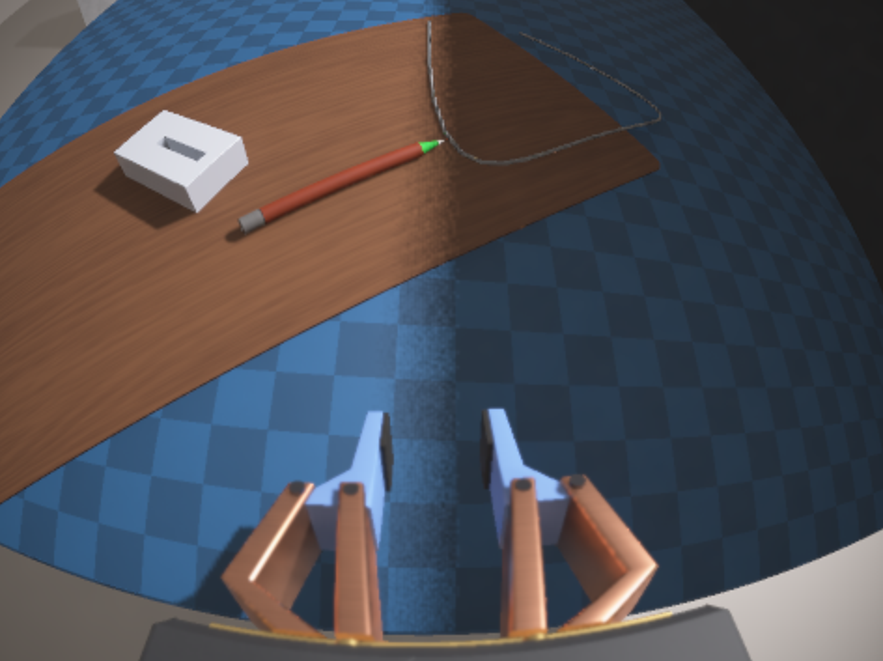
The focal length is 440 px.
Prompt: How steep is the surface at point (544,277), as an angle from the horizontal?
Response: 0 degrees.

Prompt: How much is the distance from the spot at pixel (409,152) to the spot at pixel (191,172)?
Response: 14 cm.

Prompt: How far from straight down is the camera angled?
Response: 27 degrees.

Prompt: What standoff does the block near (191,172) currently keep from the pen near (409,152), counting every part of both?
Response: 4 cm.

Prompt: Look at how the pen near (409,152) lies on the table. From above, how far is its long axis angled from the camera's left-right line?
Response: 35 degrees.

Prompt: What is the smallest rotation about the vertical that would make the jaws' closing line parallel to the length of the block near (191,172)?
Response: 29 degrees.

